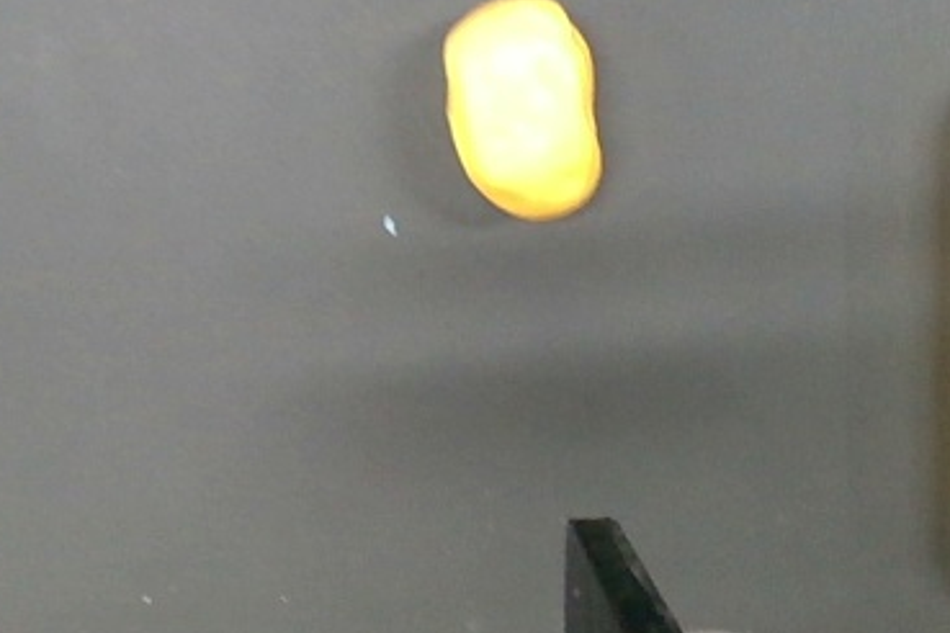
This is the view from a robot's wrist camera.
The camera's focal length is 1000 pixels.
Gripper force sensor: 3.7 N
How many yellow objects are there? There is one yellow object.
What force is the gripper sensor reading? The gripper force sensor reads 3.7 N.
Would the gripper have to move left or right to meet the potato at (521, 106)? Right
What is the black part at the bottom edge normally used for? Gripping and holding objects.
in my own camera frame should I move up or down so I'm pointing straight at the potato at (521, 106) Up
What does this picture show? A rounded, bright yellow-orange object lies on a plain grey surface, with a black gripper finger at the bottom edge and a blurry brown edge on the right.
